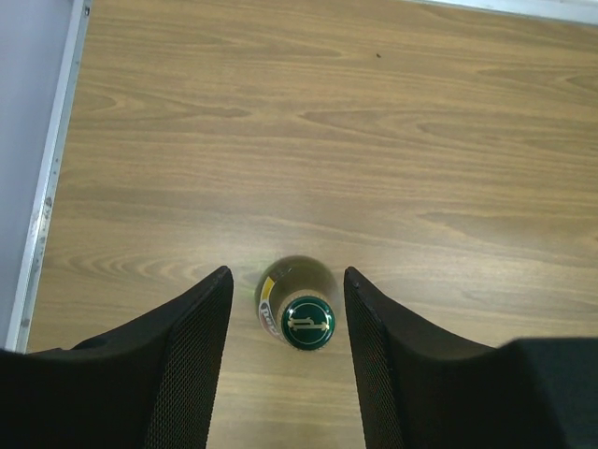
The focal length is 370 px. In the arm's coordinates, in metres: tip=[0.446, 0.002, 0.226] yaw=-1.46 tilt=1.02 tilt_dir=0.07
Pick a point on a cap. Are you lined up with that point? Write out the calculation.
Cap: at (306, 322)
Where the gripper would land, going straight down: (284, 278)
Gap right in the picture ≈ 0.010 m
Gap up in the picture ≈ -0.021 m
Picture right, in the arm's axes = (cos(yaw), sin(yaw)) = (cos(-1.46), sin(-1.46)) = (0.111, -0.994)
Picture up, in the arm's axes = (-sin(yaw), cos(yaw)) = (0.994, 0.111)
Move = gap right × picture right + gap up × picture up = 0.010 × (0.111, -0.994) + (-0.021) × (0.994, 0.111) = (-0.020, -0.012) m
Target = tip + move = (0.446, 0.002) + (-0.020, -0.012) = (0.426, -0.010) m
Distance to move = √((-0.020)² + (-0.012)²) = 0.023 m
Lined up (within 0.02 m)? 0.023 ≥ 0.02, so no
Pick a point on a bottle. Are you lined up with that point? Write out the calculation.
Bottle: at (297, 296)
Where the gripper would land, going straight down: (284, 278)
Gap right in the picture ≈ 0.006 m
Gap up in the picture ≈ -0.010 m
Picture right, in the arm's axes = (cos(yaw), sin(yaw)) = (cos(-1.46), sin(-1.46)) = (0.111, -0.994)
Picture up, in the arm's axes = (-sin(yaw), cos(yaw)) = (0.994, 0.111)
Move = gap right × picture right + gap up × picture up = 0.006 × (0.111, -0.994) + (-0.010) × (0.994, 0.111) = (-0.009, -0.007) m
Target = tip + move = (0.446, 0.002) + (-0.009, -0.007) = (0.437, -0.005) m
Distance to move = √((-0.009)² + (-0.007)²) = 0.011 m
Lined up (within 0.02 m)? 0.011 < 0.02, so yes
